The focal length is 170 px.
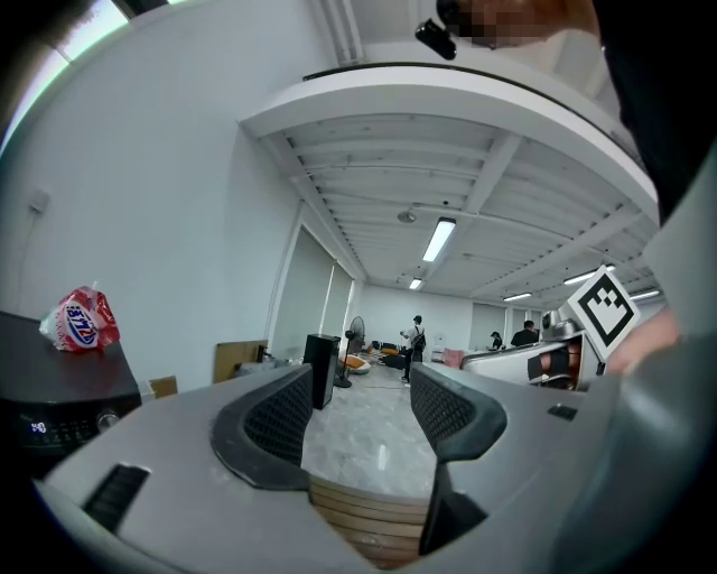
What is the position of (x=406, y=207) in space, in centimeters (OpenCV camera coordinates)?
(56.0, -102.3, 205.5)

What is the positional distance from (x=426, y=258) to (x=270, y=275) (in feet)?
7.557

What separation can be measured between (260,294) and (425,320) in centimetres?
509.3

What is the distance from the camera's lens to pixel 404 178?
160.8cm

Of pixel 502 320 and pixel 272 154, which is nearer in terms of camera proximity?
pixel 272 154

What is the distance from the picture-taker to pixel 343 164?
1538mm

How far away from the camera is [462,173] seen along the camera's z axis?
1.307 meters

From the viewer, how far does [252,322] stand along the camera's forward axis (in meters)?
1.451

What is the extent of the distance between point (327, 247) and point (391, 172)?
1896mm

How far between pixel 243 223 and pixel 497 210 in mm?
2686

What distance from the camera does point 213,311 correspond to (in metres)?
1.028

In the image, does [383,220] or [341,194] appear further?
[383,220]

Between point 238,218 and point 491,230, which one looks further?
point 491,230

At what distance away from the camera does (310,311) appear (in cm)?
291.7

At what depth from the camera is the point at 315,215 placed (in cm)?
232.4

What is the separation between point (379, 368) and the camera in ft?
15.407

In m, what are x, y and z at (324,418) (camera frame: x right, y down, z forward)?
(-0.514, 1.754, 1.866)

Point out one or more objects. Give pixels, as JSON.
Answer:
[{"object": "machine", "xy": [56, 392]}]
